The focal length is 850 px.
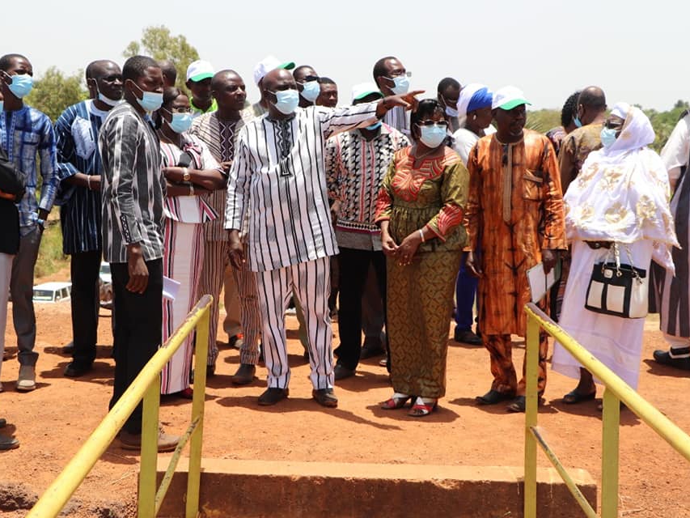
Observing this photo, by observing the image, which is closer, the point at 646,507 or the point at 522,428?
the point at 646,507

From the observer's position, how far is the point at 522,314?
559 centimetres

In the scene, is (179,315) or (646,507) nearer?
(646,507)

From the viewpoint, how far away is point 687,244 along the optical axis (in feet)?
22.5

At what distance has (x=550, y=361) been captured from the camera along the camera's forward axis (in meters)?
7.19

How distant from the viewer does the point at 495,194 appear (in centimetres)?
554

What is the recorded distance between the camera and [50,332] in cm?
814

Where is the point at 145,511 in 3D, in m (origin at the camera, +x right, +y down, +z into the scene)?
(-0.67, 0.85, 2.86)

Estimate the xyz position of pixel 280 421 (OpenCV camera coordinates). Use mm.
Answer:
(-405, 1015, 5310)

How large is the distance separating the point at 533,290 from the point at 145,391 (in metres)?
3.10

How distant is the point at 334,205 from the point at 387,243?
1.28 metres

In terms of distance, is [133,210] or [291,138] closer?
[133,210]

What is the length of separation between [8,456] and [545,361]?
3.47 metres

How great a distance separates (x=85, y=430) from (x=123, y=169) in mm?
1660

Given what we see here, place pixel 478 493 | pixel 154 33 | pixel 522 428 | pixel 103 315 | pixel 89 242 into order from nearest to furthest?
1. pixel 478 493
2. pixel 522 428
3. pixel 89 242
4. pixel 103 315
5. pixel 154 33

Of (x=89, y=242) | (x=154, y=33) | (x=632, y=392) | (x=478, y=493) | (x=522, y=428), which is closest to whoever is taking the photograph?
(x=632, y=392)

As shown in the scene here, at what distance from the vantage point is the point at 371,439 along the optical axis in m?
4.97

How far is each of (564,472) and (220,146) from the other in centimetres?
379

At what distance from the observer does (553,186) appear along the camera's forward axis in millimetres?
5430

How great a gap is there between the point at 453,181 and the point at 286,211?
108 centimetres

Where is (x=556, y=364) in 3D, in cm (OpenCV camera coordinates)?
(144, 72, 575)

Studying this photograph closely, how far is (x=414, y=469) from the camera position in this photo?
14.1 feet

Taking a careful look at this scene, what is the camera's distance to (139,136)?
4.59m
